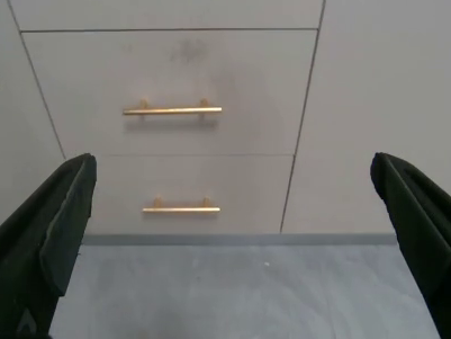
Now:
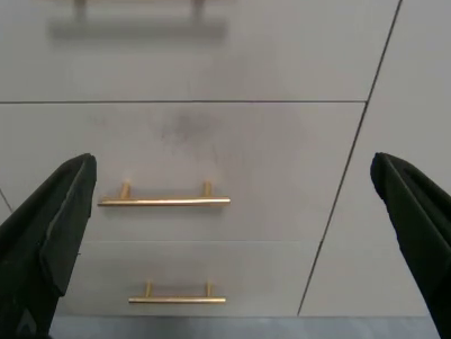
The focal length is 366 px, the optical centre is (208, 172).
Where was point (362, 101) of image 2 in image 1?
[314, 29]
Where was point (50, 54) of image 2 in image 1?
out of view
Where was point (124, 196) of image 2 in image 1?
[142, 112]
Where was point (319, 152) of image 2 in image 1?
[287, 73]
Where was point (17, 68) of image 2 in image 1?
[73, 1]
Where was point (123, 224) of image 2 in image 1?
[139, 141]
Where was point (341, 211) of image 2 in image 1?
[307, 128]
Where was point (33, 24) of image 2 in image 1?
out of view
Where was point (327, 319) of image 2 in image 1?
[307, 245]
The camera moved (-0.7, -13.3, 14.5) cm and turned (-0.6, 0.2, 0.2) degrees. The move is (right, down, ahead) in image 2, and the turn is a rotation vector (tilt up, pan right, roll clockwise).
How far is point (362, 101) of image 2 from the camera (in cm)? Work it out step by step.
Match in image 1: (314, 29)
Lens distortion: small
Corrected for the turn = (314, 29) rotated by (0.6, -0.2, -0.2) degrees = (313, 24)
Shift in y = 24 - 101 = -77 px
Pixels from centre = 24 - 172 = -148 px
Depth = (focal length × move down - pixels from centre × move ahead) / shift = (366 × (-13.3) - (-148) × 14.5) / (-77) = (-4867.8 - (-2146)) / (-77) = -2721.8 / (-77) = 35.3 cm
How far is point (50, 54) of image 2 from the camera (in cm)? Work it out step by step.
Match in image 1: out of view, so can't triangulate
Estimated depth ≈ 31.4 cm
